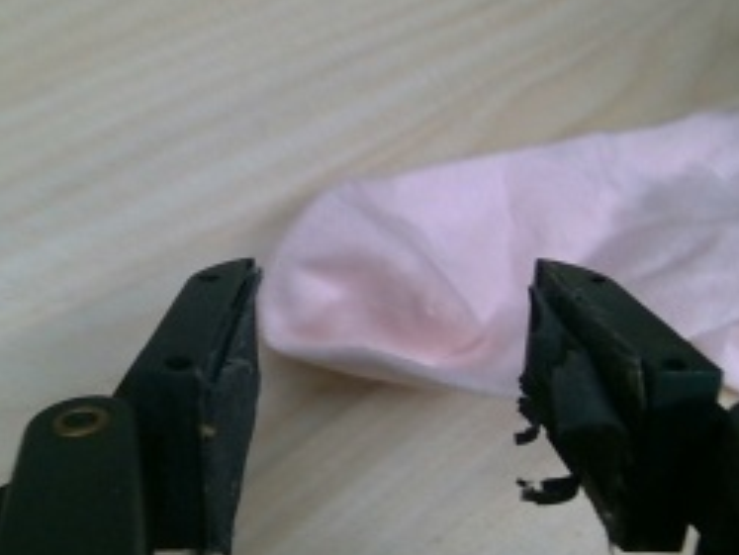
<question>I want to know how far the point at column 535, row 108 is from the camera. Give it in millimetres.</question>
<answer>189 millimeters</answer>
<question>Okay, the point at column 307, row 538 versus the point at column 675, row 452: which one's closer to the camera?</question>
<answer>the point at column 675, row 452</answer>
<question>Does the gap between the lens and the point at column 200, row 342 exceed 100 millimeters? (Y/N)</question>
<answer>N</answer>
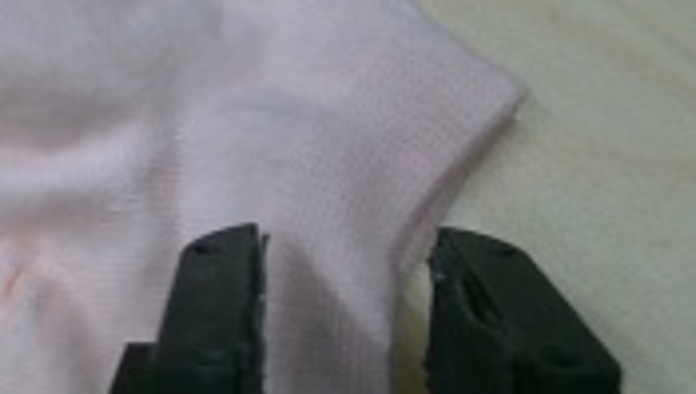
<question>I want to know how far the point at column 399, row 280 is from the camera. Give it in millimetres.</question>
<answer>100 millimeters</answer>
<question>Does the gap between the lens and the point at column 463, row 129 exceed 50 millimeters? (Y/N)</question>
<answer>Y</answer>
